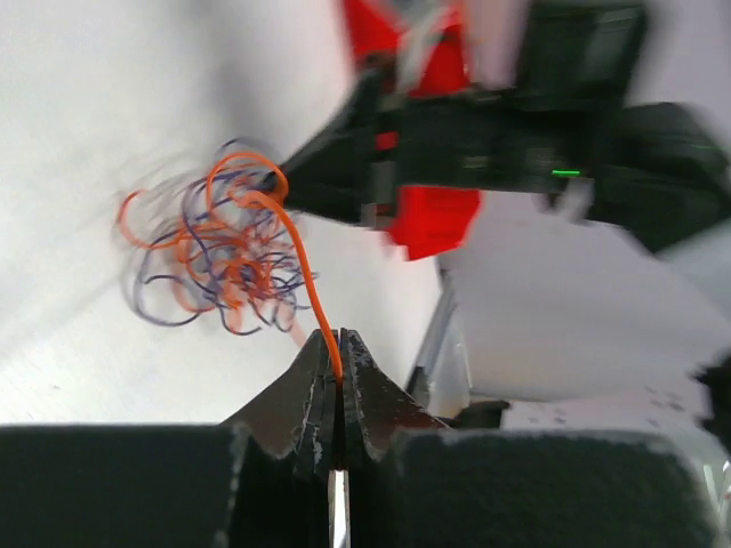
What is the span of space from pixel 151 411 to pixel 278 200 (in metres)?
0.15

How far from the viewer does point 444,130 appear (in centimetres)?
29.3

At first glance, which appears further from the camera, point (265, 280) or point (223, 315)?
point (265, 280)

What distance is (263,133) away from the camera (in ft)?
1.16

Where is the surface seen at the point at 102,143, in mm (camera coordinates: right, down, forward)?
(-129, -64, 237)

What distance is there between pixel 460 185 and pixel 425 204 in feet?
1.18

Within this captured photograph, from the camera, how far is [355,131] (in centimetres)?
29.5

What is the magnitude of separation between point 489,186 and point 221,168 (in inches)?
6.67

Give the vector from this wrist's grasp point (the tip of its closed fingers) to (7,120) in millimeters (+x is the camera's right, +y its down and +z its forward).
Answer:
(-140, -83, 47)

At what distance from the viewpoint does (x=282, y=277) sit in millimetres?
379

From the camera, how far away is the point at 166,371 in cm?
27.5

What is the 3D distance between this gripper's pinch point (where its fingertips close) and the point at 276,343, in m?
0.24

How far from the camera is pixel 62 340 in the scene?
0.718 feet

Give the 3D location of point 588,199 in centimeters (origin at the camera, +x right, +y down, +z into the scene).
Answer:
(13.2, -4.4, 29.9)

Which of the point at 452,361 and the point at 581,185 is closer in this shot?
the point at 581,185

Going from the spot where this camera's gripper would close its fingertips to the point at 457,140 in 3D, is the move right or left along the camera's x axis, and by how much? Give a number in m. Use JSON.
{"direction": "right", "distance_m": 0.061}

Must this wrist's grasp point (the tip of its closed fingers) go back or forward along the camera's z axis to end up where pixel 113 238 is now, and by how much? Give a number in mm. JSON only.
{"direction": "forward", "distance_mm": 94}

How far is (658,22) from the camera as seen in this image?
256 millimetres

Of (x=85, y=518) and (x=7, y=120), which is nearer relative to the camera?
(x=85, y=518)

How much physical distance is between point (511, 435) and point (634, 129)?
0.30 metres

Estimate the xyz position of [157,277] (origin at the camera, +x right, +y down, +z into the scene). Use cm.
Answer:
(-11.5, 0.2, 26.8)

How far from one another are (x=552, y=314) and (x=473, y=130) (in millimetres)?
611

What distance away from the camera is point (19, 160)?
7.90 inches

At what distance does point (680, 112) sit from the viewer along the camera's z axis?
0.994 feet

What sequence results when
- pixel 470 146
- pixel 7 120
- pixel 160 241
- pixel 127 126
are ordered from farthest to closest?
pixel 470 146, pixel 160 241, pixel 127 126, pixel 7 120

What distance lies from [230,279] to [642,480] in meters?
0.31

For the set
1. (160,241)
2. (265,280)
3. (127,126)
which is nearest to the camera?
(127,126)
